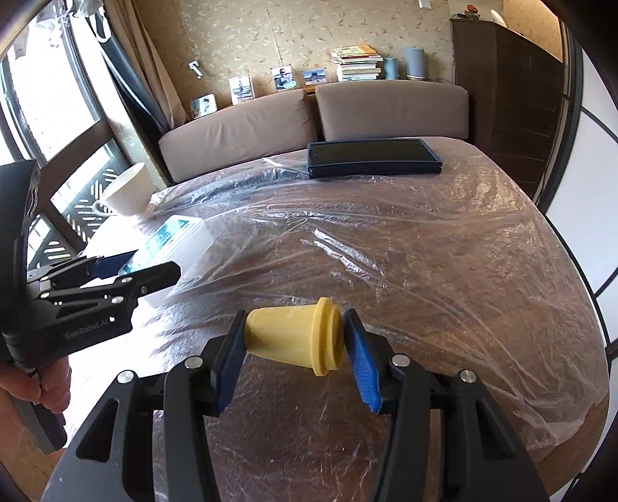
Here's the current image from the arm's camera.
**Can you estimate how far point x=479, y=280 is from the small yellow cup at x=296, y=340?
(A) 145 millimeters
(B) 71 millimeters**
A

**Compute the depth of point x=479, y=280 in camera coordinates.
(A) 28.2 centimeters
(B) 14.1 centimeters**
B

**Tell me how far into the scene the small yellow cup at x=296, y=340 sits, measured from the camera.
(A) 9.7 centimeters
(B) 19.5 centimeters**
A

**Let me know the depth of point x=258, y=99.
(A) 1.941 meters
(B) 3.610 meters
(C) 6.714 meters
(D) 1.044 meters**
D

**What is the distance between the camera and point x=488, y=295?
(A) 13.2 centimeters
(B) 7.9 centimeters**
A

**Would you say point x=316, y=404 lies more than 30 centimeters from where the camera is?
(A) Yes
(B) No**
B

